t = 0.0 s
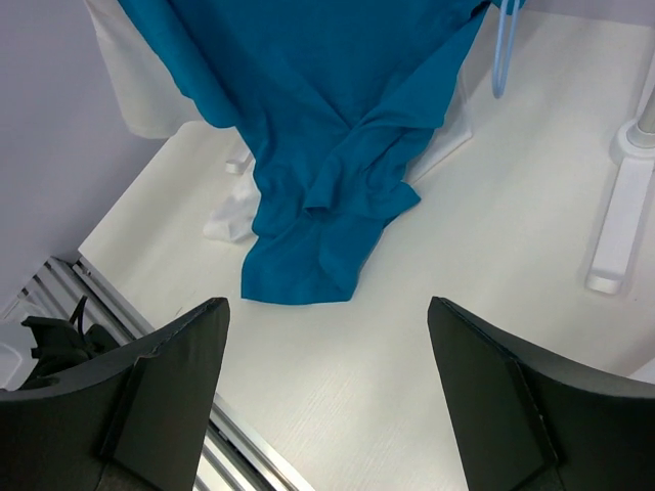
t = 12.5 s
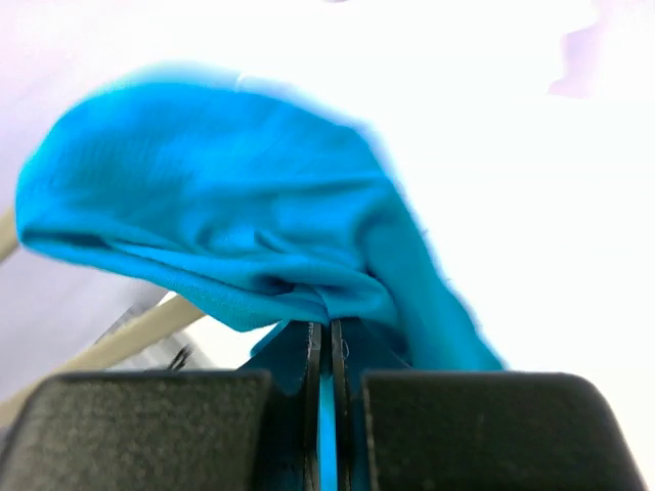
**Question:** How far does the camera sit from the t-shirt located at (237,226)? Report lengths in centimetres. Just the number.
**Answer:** 12.1

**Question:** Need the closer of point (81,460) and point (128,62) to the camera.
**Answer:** point (81,460)

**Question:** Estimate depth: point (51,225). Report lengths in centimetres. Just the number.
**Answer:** 11.0

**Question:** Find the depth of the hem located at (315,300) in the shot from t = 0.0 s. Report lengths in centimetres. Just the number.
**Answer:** 50.9

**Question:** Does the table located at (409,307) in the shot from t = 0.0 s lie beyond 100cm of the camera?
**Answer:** nope

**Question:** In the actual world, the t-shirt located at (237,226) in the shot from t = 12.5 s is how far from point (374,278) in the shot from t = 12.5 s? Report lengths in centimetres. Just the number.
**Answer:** 4.5

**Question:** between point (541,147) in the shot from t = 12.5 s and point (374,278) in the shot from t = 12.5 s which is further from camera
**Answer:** point (541,147) in the shot from t = 12.5 s

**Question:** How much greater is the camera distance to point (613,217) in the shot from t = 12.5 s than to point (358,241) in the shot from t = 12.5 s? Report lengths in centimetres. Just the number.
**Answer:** 42.1

